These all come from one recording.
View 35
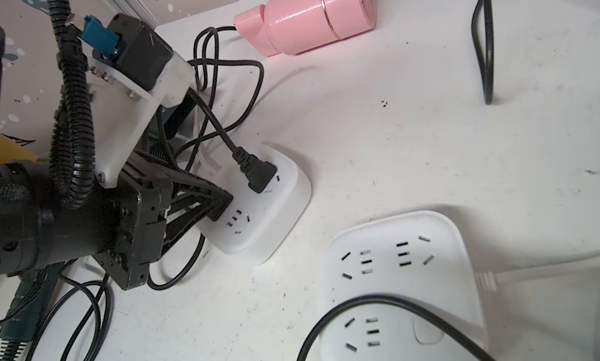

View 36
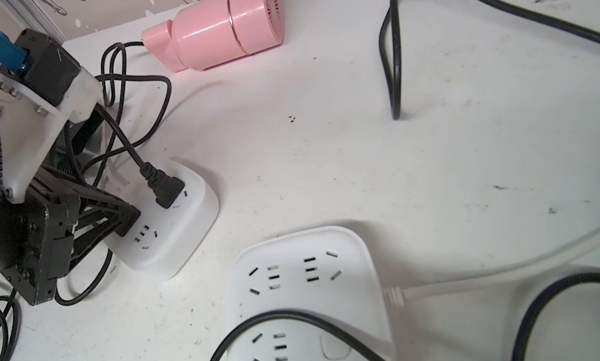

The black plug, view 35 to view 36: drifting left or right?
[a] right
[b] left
[b]
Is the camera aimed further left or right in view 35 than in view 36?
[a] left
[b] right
[a]
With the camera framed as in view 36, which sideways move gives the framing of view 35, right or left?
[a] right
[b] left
[b]
